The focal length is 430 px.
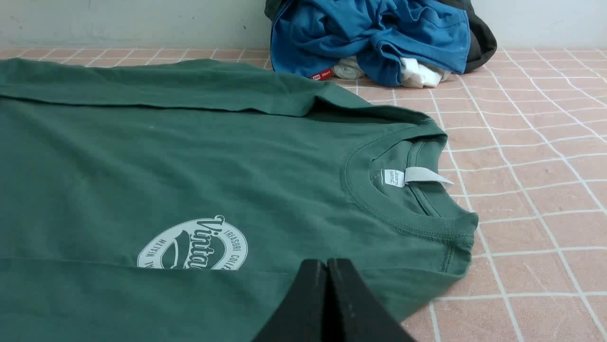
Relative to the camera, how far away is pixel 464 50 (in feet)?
1.885

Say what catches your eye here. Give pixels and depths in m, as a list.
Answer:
- small red label (325, 73): 0.599 m

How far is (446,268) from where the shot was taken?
1.041 ft

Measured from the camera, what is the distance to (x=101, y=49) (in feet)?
2.558

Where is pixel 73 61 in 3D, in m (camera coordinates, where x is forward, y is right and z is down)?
(0.730, -0.404, -0.199)

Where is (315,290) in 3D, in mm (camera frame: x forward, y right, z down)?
(95, 1, 25)

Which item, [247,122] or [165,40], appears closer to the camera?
[247,122]

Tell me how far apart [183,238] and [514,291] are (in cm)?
25.2

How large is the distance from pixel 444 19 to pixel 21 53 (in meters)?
0.728

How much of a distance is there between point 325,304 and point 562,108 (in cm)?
53.4

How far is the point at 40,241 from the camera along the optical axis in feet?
1.166

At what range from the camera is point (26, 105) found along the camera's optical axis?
525 millimetres

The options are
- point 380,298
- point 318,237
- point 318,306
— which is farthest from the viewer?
point 318,237

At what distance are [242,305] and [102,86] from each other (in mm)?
403

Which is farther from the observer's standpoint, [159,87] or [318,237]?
[159,87]

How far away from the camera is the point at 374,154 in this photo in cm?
44.7

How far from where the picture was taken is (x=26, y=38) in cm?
79.6

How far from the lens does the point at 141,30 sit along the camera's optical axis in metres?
0.764
